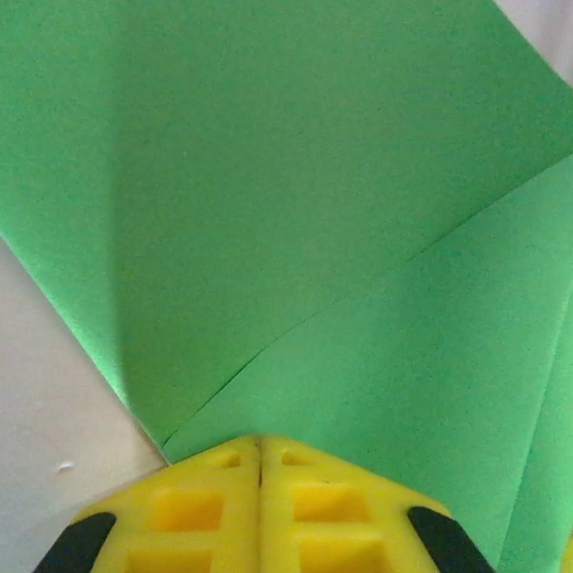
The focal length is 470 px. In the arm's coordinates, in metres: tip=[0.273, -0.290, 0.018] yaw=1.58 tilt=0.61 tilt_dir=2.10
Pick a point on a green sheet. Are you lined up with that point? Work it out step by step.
Green sheet: at (326, 223)
Spot straight below the gripper: (258, 458)
Error right in the picture ≈ 0.014 m
Error up in the picture ≈ 0.047 m
Picture right, in the arm's axes = (cos(yaw), sin(yaw)) = (cos(1.58), sin(1.58)) = (-0.009, 1.000)
Picture up, in the arm's axes = (-sin(yaw), cos(yaw)) = (-1.000, -0.009)
Move = error right × picture right + error up × picture up = 0.014 × (-0.009, 1.000) + 0.047 × (-1.000, -0.009) = (-0.047, 0.014) m
Target = tip + move = (0.273, -0.290) + (-0.047, 0.014) = (0.226, -0.276) m
Distance to move = √((-0.047)² + 0.014²) = 0.049 m
Lined up (within 0.02 m)? 0.049 ≥ 0.02, so no
